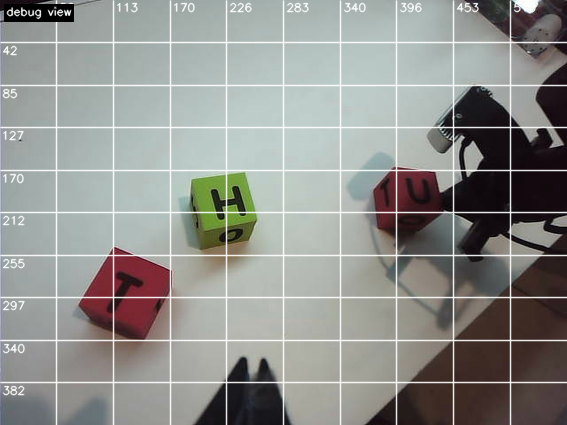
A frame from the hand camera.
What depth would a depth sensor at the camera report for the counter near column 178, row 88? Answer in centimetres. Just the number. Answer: 46
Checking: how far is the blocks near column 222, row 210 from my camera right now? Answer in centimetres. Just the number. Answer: 36
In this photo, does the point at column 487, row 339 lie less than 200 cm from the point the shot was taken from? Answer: yes
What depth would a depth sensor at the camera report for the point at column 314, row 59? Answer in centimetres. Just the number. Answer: 54
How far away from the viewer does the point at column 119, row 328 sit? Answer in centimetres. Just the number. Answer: 32
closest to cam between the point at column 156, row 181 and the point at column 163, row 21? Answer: point at column 156, row 181
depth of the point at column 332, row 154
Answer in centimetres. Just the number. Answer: 48
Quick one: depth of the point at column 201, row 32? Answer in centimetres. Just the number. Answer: 51
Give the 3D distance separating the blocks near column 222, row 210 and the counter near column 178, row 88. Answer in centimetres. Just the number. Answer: 19
